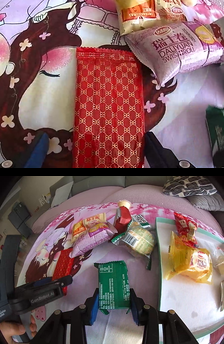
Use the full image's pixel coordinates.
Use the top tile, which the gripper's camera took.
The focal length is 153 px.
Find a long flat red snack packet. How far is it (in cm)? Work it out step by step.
Location: (109, 119)
Edges: (74, 120), (144, 116)
Span in the image = √((144 - 74)² + (120 - 116)²) = 70 px
Real span ≈ 5.6 cm
Distance = focal length × real span / span in the image = 153 × 5.6 / 70 = 12.2 cm
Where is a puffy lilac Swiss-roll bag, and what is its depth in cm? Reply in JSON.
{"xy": [182, 50], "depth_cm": 10.9}
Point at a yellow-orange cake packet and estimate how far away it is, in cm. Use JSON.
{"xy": [147, 10], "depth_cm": 13.4}
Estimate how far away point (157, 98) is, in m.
0.130
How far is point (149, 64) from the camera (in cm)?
11.9
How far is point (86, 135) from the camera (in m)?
0.109
